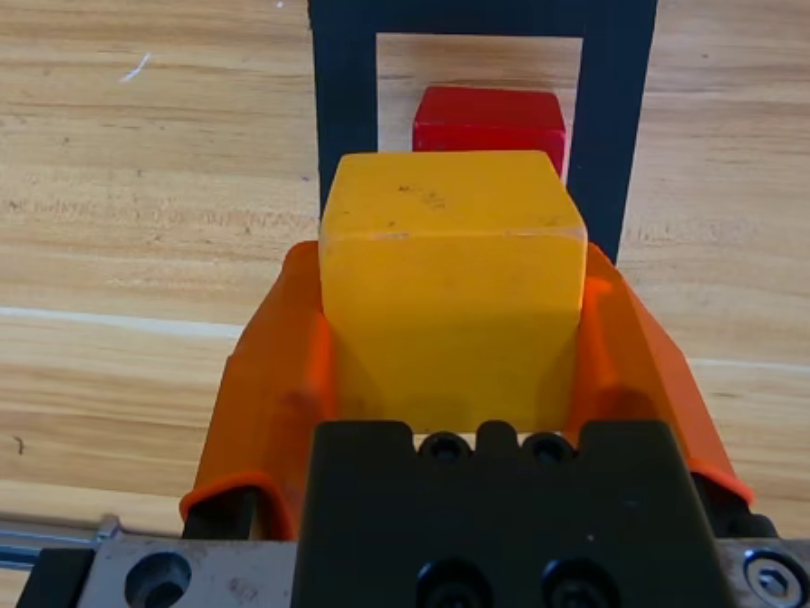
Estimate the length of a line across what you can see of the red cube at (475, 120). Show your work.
Actual size: about 4.0 cm
Endpoints: (417, 110), (566, 136)
Apparent size = sqrt((566 - 417)^2 + (136 - 110)^2) = 151 px
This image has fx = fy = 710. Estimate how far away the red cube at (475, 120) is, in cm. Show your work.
Depth = focal length * actual size / apparent size = 710 * 4.0 / 151 = 18.8 cm
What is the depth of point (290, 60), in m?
0.222
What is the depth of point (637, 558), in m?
0.067
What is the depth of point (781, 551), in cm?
7.7
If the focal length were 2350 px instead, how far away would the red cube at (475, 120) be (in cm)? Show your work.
Depth = focal length * actual size / apparent size = 2350 * 4.0 / 151 = 62.3 cm
